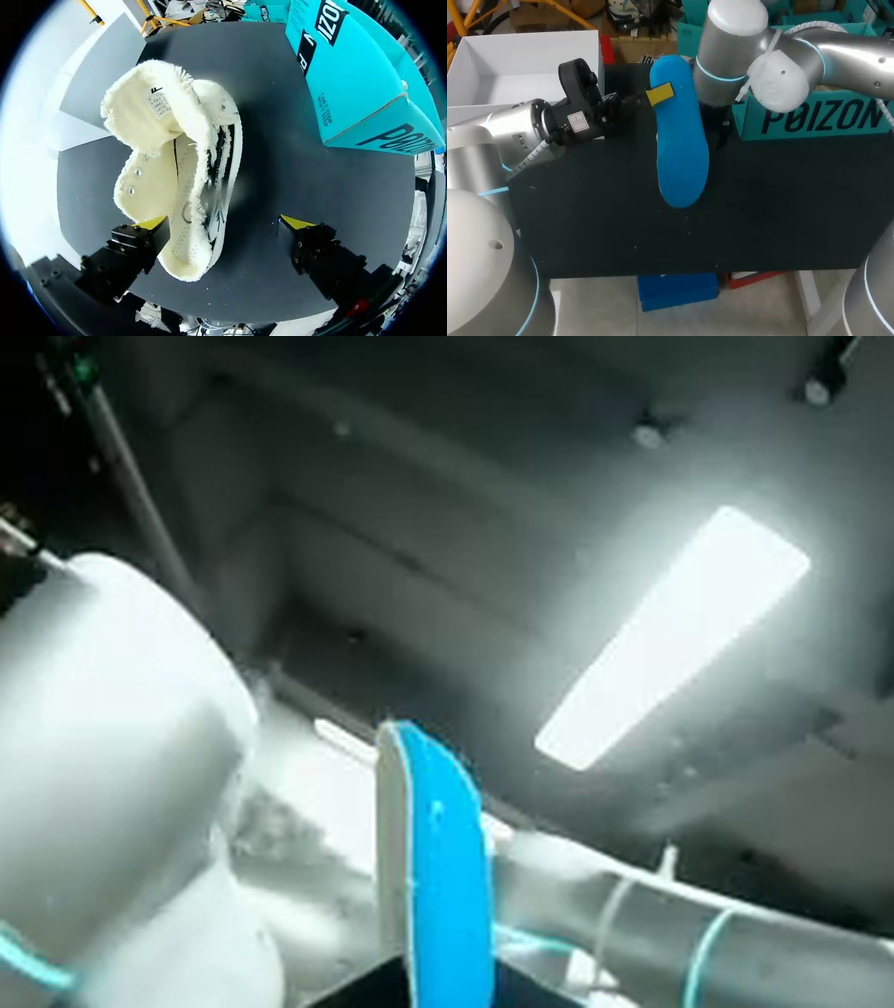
1. What distance is the spot at pixel column 394, row 669 from the camera at?
5.26 metres.
2. Order the spot at pixel column 353, row 378 and the spot at pixel column 455, row 344 by distance to the camera: which is closest?
The spot at pixel column 455, row 344.
3. What's the length of the vector from the spot at pixel column 316, row 385 to the spot at pixel column 763, row 738?
2.64 metres.
4. Find the depth of the spot at pixel column 316, row 385.
2.93 metres.
5. which one closer to camera, the spot at pixel column 780, row 355 or the spot at pixel column 763, row 738?
The spot at pixel column 780, row 355.
